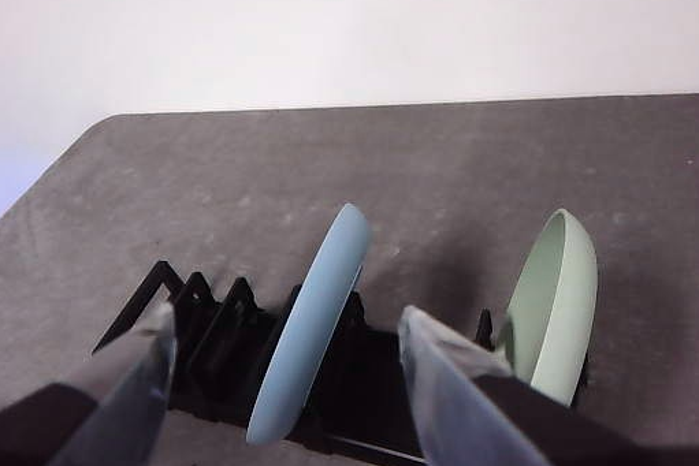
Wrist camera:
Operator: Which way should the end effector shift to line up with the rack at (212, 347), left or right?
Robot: Left.
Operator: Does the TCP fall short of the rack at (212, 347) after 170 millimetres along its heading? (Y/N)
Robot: Y.
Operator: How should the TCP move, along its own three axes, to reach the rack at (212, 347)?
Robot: Left by 68 millimetres, down by 245 millimetres, forward by 354 millimetres.
